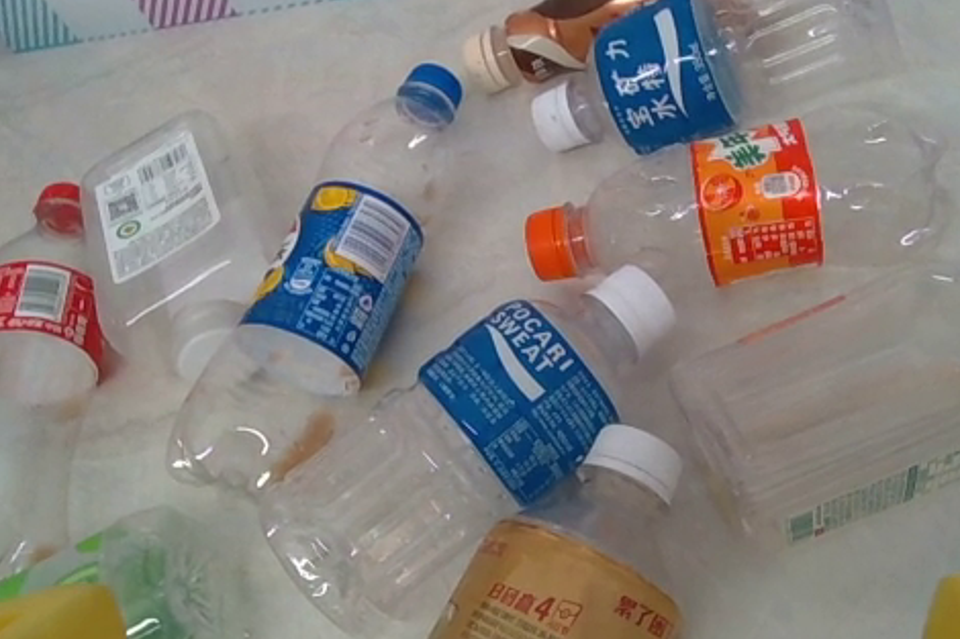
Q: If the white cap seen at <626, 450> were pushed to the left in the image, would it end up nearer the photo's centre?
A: yes
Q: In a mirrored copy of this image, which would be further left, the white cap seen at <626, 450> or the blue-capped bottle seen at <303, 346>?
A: the white cap
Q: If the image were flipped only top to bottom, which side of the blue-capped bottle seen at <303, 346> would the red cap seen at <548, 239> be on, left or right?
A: right
